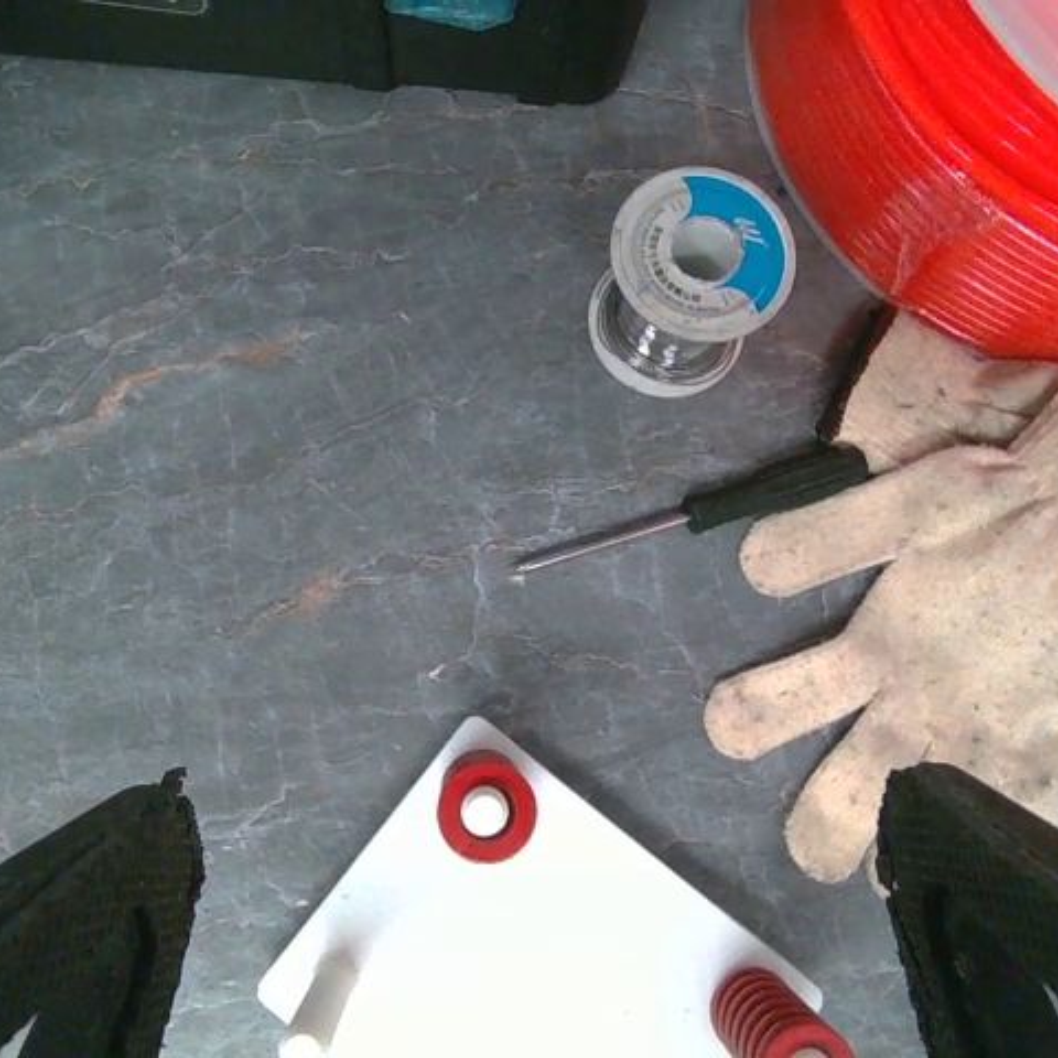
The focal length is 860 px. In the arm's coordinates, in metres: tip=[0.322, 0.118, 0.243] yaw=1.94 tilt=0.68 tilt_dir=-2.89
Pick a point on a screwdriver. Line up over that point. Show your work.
Screwdriver: at (805, 479)
Where the gripper would land: (468, 743)
Error right in the picture ≈ 0.129 m
Error up in the picture ≈ 0.097 m
Picture right, in the arm's axes = (cos(yaw), sin(yaw)) = (cos(1.94), sin(1.94)) = (-0.361, 0.933)
Picture up, in the arm's axes = (-sin(yaw), cos(yaw)) = (-0.933, -0.361)
Move = error right × picture right + error up × picture up = 0.129 × (-0.361, 0.933) + 0.097 × (-0.933, -0.361) = (-0.137, 0.085) m
Target = tip + move = (0.322, 0.118) + (-0.137, 0.085) = (0.185, 0.203) m
Distance to move = √((-0.137)² + 0.085²) = 0.161 m
Lined up before moving (within 0.02 m)? 0.161 ≥ 0.02, so no
